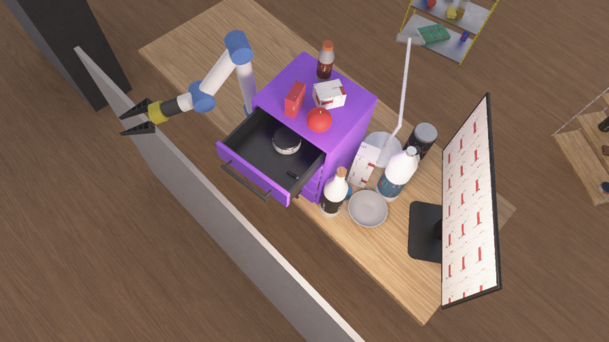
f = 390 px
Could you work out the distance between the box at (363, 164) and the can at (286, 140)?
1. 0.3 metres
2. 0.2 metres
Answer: 1.
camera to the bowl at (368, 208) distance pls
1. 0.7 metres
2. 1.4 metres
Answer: 2.
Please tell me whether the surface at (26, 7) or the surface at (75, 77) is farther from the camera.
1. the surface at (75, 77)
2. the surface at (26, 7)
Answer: 1.
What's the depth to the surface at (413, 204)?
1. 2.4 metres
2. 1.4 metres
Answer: 2.
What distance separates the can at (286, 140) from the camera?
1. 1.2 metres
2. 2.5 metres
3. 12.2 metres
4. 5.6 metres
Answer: 1.
